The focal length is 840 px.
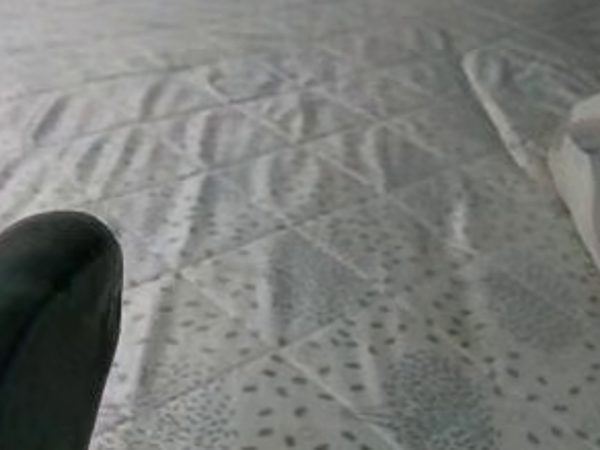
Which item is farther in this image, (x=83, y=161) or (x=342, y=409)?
(x=83, y=161)

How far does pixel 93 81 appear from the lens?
2.505 ft

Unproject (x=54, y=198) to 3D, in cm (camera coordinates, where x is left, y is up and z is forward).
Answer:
(17.2, 1.9, 59.4)

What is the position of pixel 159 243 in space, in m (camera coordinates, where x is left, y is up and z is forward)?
(0.093, -0.012, 0.559)

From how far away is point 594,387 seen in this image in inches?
19.03

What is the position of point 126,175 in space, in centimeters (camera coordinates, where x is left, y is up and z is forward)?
(12.9, 3.7, 62.8)

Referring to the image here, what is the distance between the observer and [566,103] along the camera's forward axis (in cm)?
82.6

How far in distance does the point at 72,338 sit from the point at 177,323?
0.412 metres

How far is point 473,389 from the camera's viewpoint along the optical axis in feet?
1.545

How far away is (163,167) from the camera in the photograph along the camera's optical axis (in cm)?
64.5

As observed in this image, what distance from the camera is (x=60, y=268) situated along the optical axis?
0.084 meters

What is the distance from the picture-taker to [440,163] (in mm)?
696

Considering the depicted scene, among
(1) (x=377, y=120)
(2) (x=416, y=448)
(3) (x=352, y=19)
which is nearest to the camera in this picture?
(2) (x=416, y=448)

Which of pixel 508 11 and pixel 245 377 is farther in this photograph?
pixel 508 11

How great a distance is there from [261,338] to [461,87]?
0.442 m

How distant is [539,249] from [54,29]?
21.13 inches

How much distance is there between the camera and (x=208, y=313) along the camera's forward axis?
0.502 meters

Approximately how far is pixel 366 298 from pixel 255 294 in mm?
70

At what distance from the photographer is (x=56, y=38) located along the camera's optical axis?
83.9cm

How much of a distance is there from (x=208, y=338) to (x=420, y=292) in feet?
0.473

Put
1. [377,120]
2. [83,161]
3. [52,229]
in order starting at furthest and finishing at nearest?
[377,120] > [83,161] > [52,229]

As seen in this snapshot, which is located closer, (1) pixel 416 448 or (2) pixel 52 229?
(2) pixel 52 229

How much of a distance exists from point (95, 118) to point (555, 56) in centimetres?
52.2
